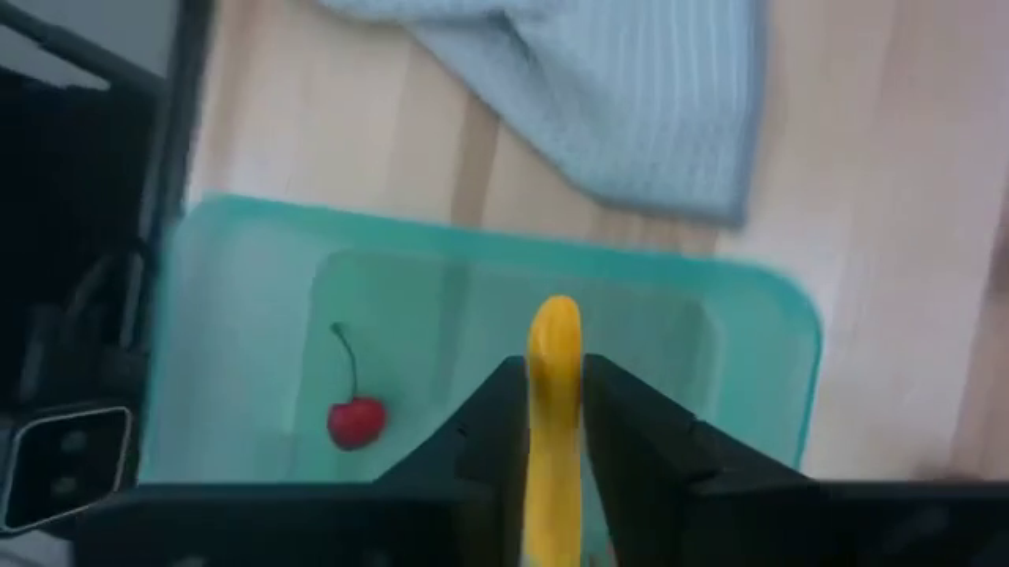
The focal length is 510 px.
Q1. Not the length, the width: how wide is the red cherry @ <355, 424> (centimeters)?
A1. 2.4 centimeters

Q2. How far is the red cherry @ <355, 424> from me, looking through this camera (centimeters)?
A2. 19.7 centimeters

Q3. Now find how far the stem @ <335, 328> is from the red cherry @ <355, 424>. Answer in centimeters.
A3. 4.3 centimeters

